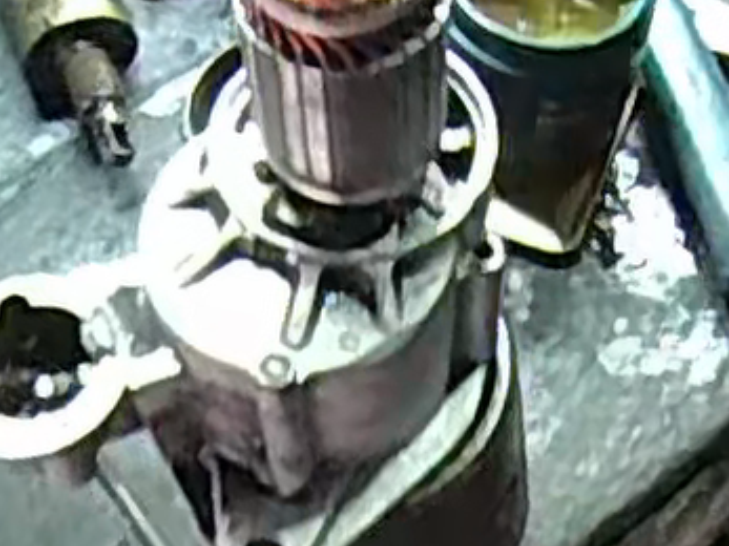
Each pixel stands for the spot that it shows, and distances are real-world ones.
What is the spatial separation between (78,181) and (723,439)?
0.987 ft

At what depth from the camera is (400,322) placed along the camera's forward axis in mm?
401

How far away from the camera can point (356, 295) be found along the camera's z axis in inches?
16.11

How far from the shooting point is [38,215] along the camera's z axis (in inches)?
26.17

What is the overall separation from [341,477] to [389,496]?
0.017m

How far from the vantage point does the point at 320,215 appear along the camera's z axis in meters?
0.405

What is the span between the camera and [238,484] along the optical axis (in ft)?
1.464

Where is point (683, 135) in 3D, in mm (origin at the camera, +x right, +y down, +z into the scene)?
(139, -60, 630)

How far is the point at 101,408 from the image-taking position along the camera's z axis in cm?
41.2

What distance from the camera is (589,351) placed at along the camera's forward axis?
2.001 feet

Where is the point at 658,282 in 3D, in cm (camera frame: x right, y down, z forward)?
(12.5, 0.4, 62.0)

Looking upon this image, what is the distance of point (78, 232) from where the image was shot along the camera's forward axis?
654mm

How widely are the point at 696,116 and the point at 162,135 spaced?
0.783 ft

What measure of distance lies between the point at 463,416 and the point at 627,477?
0.137 m

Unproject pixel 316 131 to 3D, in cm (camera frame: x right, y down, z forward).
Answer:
(-1.2, -3.6, 37.5)

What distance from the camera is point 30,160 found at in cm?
67.5

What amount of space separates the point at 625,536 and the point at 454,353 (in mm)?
156
